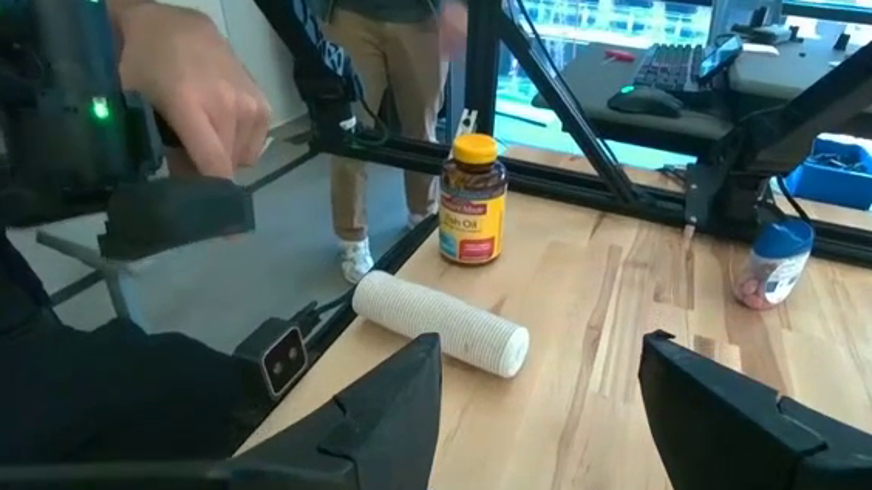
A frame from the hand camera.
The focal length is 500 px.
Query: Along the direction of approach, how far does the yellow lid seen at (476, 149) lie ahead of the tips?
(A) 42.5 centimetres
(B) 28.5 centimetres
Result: A
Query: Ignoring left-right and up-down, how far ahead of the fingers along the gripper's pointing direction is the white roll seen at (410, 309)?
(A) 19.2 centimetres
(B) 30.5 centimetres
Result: B
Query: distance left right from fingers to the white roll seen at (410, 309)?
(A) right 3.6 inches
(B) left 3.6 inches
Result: B
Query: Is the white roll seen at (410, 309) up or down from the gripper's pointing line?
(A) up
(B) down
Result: B
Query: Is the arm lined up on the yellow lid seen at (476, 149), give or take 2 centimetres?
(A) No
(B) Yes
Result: A
